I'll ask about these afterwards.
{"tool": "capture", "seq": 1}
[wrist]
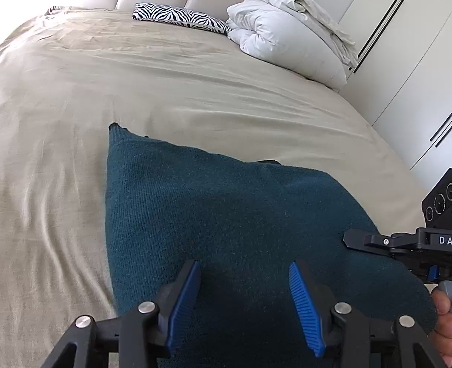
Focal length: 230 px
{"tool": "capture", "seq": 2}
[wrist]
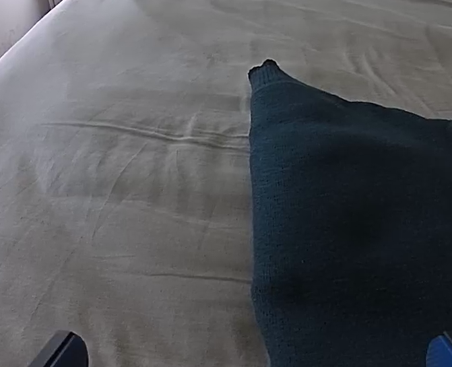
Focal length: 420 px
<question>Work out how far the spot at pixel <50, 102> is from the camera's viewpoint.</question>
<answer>404 mm</answer>
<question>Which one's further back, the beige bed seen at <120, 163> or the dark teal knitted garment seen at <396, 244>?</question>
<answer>the beige bed</answer>
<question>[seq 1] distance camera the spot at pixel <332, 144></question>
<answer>524 mm</answer>
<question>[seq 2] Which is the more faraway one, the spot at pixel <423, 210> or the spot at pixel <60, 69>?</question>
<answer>the spot at pixel <60, 69></answer>
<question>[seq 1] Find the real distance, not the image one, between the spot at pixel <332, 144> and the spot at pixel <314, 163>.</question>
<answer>154 mm</answer>
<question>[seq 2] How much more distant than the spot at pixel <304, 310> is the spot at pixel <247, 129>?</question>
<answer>159 mm</answer>
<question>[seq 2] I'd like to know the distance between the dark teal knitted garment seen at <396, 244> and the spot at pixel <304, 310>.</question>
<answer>75 mm</answer>
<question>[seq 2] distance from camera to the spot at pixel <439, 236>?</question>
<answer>237 mm</answer>
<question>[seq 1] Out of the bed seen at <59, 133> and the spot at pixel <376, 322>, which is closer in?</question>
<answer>the spot at pixel <376, 322></answer>
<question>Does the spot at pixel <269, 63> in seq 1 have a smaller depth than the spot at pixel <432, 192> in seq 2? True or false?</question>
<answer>false</answer>
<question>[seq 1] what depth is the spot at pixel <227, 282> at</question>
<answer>129 mm</answer>
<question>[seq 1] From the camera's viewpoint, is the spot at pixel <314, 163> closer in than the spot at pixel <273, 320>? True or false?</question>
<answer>false</answer>
